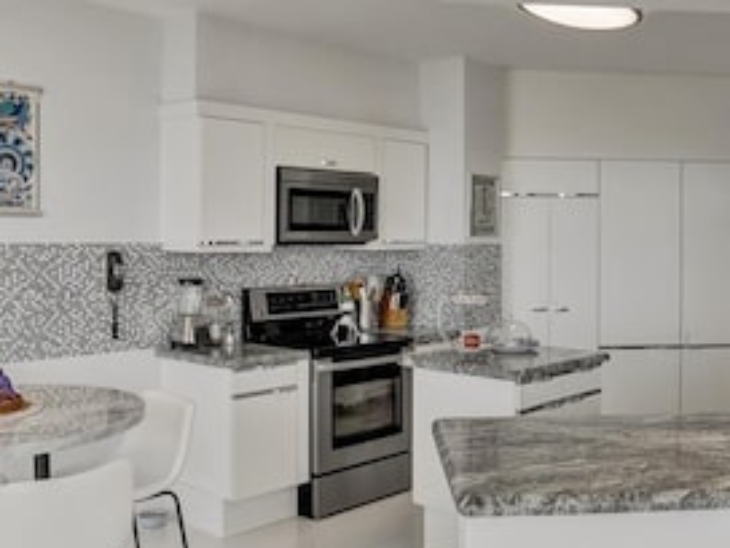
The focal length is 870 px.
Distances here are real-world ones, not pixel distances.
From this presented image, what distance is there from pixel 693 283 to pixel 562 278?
0.90 m

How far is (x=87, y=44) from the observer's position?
14.3 feet

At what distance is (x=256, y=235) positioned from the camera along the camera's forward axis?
4621 millimetres

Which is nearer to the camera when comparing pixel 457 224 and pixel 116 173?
pixel 116 173

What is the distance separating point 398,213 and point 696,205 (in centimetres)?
205

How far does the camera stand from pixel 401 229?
5.38m

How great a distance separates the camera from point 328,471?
15.2 ft

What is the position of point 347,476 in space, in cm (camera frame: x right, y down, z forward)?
(-8, 107, 472)

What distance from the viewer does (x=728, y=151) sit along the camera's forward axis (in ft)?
18.7

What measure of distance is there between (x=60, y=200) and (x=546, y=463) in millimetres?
2950

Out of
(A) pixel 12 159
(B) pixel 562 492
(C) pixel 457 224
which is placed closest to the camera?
(B) pixel 562 492

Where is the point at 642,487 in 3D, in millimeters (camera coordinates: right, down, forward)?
(639, 487, 1974)

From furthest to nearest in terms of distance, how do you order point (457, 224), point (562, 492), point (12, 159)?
point (457, 224), point (12, 159), point (562, 492)

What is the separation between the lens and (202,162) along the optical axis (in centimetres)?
437

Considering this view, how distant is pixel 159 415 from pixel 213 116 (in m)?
1.61

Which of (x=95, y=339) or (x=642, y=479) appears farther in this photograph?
(x=95, y=339)

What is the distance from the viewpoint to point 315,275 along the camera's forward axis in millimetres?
5289

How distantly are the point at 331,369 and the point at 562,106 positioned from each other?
7.94 feet

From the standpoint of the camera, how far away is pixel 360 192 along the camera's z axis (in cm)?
507

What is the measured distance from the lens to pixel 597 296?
5.68 meters

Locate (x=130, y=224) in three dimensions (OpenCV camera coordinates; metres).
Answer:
(-1.17, -0.26, 4.57)

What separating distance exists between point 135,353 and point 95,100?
4.18 feet

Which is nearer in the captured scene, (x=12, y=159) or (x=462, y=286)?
(x=12, y=159)
